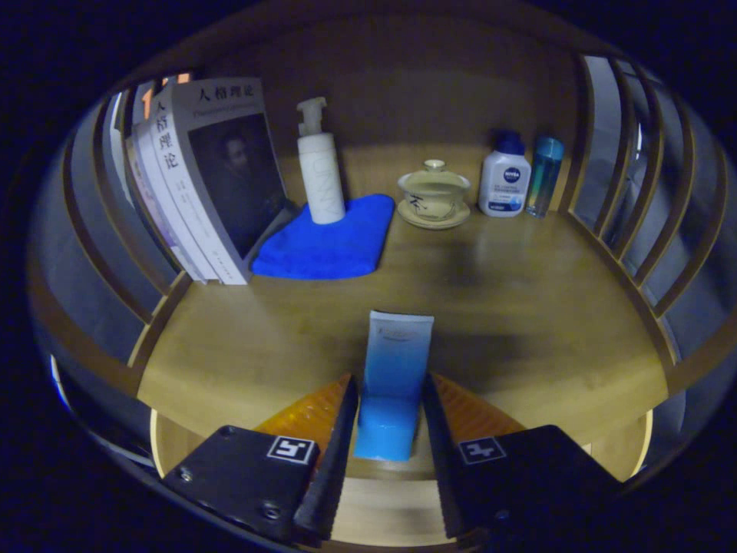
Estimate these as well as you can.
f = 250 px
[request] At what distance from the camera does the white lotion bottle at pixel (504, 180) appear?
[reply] around 0.243 m
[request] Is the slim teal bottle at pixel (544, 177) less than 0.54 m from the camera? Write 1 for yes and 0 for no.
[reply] 1
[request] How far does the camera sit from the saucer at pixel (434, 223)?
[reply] around 0.261 m
